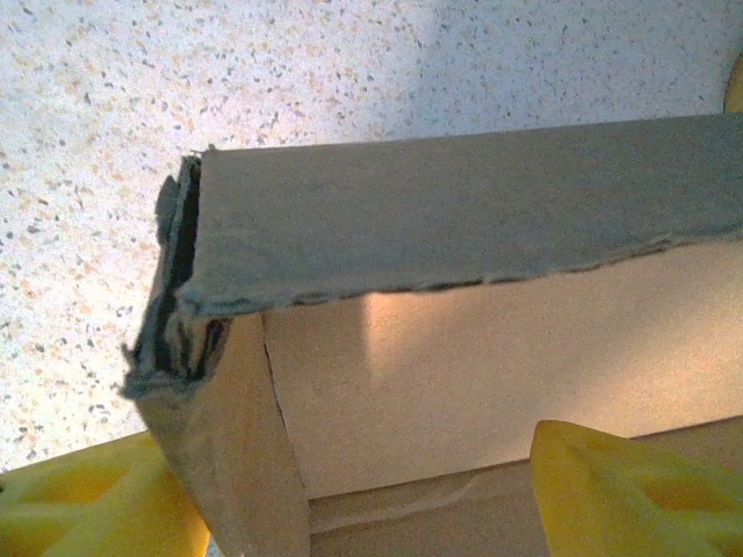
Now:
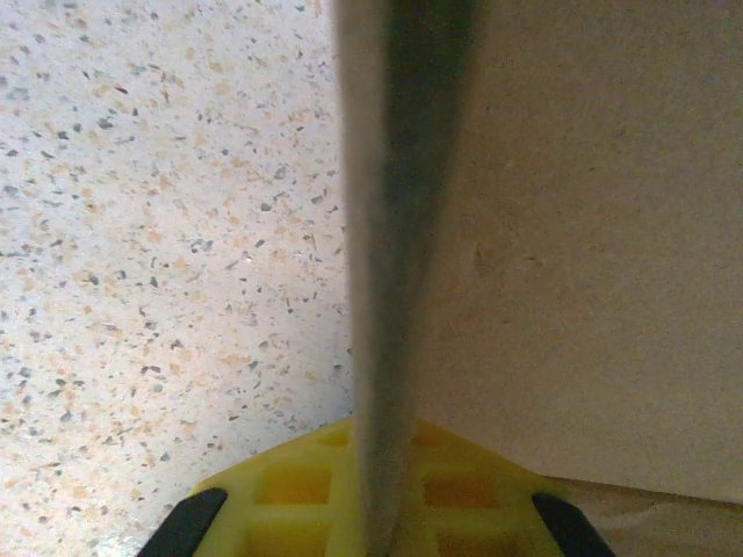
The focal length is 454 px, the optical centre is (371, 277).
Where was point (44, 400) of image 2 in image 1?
[11, 446]
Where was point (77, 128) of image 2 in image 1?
[9, 235]
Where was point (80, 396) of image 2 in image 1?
[41, 437]
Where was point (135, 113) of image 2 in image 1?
[56, 218]
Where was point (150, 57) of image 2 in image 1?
[63, 174]
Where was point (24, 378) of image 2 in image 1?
out of view
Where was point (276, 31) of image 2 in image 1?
[161, 146]
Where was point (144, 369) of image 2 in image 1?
[91, 408]
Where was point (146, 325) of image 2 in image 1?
[88, 375]
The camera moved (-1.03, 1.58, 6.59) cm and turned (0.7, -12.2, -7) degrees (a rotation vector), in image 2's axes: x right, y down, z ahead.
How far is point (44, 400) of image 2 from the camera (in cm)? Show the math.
Same point in image 1: (11, 446)
Lens distortion: small
With the camera's turn undone = (11, 446) rotated by (-0.7, 12.2, 7) degrees = (131, 396)
Parallax in x = 131 - 44 = 87 px
Pixels from centre = 131 - 371 = -240 px
Depth = (focal length · move right - pixels from centre · move ahead) / parallax = (454 · (-1.03) - (-240) · 6.59) / 87 = (-467.62 - (-1581.6)) / 87 = 1113.98 / 87 = 12.8 cm
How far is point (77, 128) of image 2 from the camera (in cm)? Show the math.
Same point in image 1: (9, 235)
Lens distortion: small
With the camera's turn undone = (9, 235) rotated by (-0.7, 12.2, 7) degrees = (152, 213)
Parallax in y = 213 - 128 = 85 px
Pixels from centre = 213 - 277 = -64 px
Depth = (focal length · move down - pixels from centre · move ahead) / parallax = (454 · 1.58 - (-64) · 6.59) / 85 = (717.32 - (-421.76)) / 85 = 1139.08 / 85 = 13.4 cm
